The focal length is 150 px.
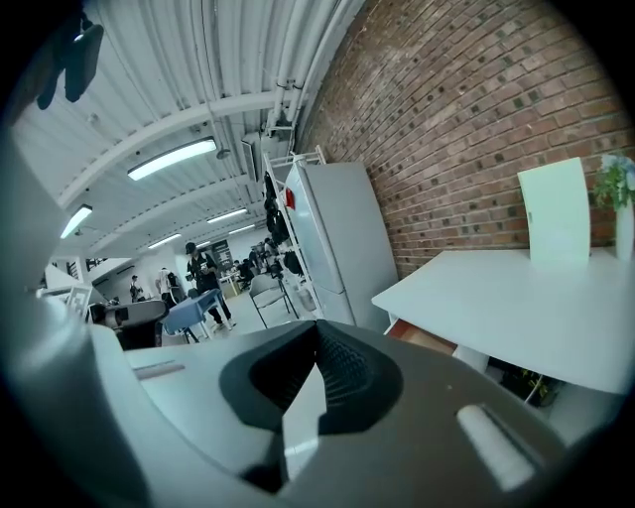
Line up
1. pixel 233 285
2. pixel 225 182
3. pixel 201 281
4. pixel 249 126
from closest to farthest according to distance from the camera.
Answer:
pixel 249 126, pixel 201 281, pixel 225 182, pixel 233 285

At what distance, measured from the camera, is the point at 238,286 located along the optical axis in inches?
191.70

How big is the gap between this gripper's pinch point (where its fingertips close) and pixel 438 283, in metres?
0.626

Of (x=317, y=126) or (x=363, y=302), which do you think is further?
(x=317, y=126)

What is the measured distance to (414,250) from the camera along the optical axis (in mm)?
953

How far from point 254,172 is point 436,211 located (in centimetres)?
285.7

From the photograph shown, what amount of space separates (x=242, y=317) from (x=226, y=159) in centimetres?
306.5

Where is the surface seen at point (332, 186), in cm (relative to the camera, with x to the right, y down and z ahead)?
(9.9, -40.1, 91.0)

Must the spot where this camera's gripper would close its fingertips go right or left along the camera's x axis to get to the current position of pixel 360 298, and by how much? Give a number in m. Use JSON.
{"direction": "right", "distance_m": 0.296}

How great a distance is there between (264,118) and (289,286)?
3.151 metres

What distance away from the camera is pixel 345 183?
0.949 meters

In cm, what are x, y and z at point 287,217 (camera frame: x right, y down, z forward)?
(-27.9, -28.7, 135.0)

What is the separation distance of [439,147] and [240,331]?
3.118m

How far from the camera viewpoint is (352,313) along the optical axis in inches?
36.40

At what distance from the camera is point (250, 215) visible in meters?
4.433

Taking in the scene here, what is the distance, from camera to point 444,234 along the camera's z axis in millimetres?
708

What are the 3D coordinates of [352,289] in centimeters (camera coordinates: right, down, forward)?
(22.7, 26.0, 92.9)

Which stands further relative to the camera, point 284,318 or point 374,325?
point 284,318

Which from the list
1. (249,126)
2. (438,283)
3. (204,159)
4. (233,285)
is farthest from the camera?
(233,285)

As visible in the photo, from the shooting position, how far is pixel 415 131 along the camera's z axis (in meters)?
0.623

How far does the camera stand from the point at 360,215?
3.206ft

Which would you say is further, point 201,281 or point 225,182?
point 225,182

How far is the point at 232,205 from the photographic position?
414.2 centimetres

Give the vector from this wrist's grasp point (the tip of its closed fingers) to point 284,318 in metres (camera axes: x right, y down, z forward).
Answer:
(-0.515, 1.054, 2.092)

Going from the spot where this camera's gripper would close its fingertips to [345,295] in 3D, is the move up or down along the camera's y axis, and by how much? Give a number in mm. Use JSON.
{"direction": "down", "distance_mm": 241}

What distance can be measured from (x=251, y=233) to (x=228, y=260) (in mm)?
1155

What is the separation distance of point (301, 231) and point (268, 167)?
0.768 m
